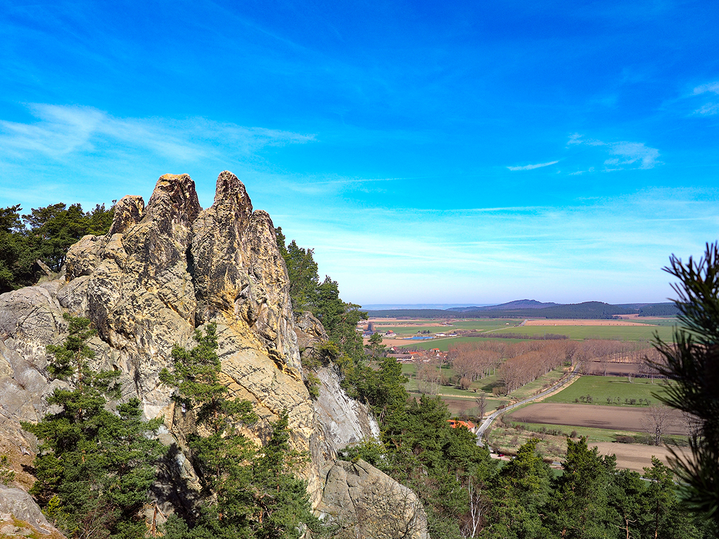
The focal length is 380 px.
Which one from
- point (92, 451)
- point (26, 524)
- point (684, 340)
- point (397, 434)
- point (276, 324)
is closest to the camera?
point (684, 340)

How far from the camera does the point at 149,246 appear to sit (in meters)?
31.7

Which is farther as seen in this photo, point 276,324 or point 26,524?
point 276,324

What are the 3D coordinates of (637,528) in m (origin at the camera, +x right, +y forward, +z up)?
(24.02, 33.08, -22.43)

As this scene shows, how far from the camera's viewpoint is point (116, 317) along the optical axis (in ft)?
98.5

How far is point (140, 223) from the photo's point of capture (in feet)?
107

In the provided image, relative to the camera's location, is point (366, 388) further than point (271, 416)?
Yes

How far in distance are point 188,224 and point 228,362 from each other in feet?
46.1

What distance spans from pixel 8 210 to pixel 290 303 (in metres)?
34.7

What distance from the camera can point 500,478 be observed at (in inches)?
1373

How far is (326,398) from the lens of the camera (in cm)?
3978

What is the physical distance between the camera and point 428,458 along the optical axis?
36.2m

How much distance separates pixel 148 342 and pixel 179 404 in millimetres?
7761

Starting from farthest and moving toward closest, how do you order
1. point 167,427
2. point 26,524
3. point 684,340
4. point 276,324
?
point 276,324, point 167,427, point 26,524, point 684,340

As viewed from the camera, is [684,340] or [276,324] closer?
[684,340]

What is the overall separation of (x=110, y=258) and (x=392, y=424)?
29.1 metres

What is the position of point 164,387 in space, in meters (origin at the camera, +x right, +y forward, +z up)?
(-14.62, 29.01, -8.87)

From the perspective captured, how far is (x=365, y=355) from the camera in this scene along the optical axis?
57.0 metres

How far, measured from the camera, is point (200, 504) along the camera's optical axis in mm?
23287

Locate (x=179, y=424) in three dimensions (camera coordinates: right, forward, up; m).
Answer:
(-12.24, 26.27, -10.56)

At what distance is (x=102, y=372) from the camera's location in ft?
69.7

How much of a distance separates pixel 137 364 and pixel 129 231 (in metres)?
10.9

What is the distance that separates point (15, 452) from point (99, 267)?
1376 cm
